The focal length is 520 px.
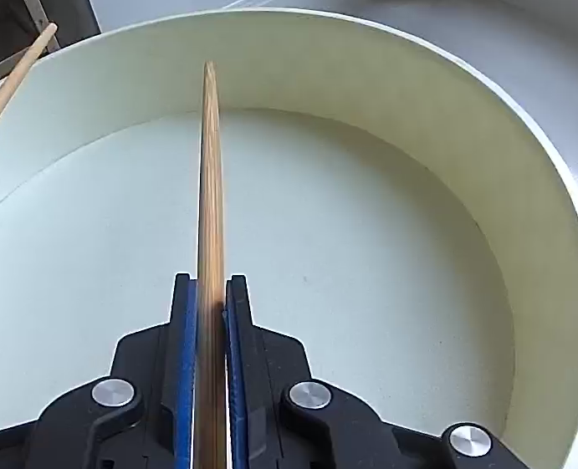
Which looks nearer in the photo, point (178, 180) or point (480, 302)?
point (480, 302)

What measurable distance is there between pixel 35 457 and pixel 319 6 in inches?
14.98

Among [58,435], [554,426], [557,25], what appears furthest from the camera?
[557,25]

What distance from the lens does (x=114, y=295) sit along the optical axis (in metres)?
0.210

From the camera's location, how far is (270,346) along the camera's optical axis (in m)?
0.099

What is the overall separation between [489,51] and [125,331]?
30.5cm

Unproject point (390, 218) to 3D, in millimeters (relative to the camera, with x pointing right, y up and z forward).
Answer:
(44, 6, 221)

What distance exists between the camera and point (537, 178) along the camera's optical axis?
6.49 inches

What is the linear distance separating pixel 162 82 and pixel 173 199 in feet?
0.236

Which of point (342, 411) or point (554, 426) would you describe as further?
point (554, 426)

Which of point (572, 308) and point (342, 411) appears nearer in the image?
point (342, 411)

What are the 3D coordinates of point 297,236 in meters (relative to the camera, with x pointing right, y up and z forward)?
(0.004, -0.001, 0.221)

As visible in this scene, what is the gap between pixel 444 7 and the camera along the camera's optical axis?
0.383 m

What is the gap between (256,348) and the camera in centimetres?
9.8

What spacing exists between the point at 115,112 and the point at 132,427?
0.231m

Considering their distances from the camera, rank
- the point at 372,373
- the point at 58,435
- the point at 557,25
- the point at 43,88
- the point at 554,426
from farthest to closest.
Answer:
the point at 557,25 → the point at 43,88 → the point at 372,373 → the point at 554,426 → the point at 58,435

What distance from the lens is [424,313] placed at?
7.53 inches

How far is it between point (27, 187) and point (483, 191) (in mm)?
232

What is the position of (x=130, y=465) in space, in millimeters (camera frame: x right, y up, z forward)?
(-22, -35, 69)

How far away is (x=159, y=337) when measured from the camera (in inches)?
3.88

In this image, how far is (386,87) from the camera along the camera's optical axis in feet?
0.761

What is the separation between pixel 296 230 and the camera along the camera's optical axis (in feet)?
0.730

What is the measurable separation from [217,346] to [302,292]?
0.303ft
